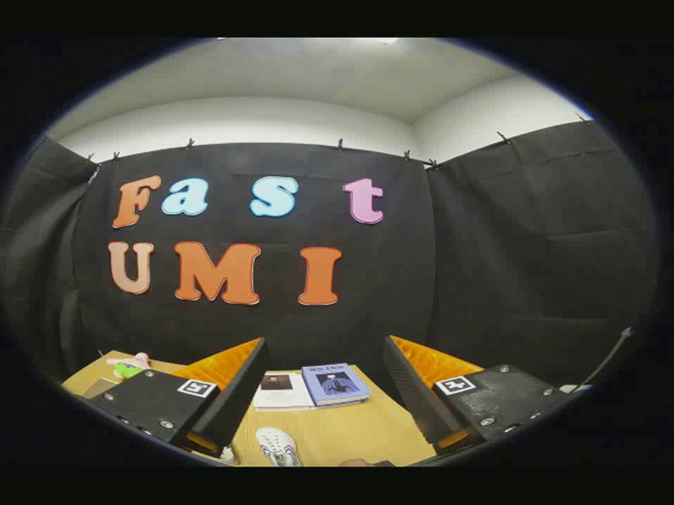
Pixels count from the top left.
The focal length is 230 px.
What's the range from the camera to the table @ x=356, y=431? 43.4 cm from the camera.
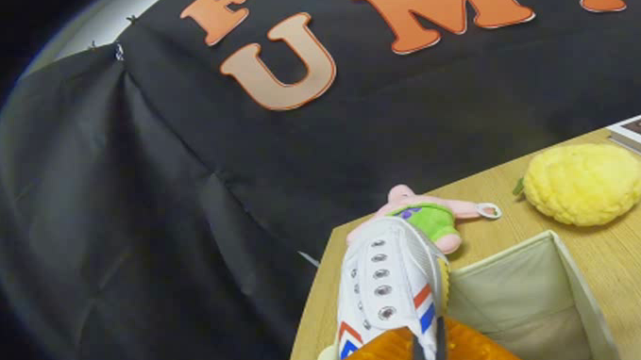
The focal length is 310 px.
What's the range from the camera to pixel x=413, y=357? 9.1 cm from the camera.
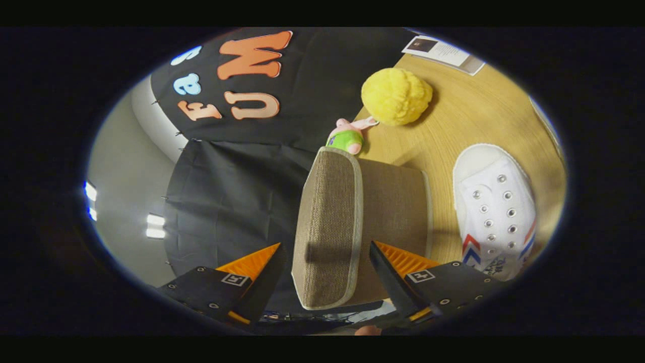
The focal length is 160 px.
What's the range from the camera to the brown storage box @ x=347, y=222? 14.9 cm from the camera.
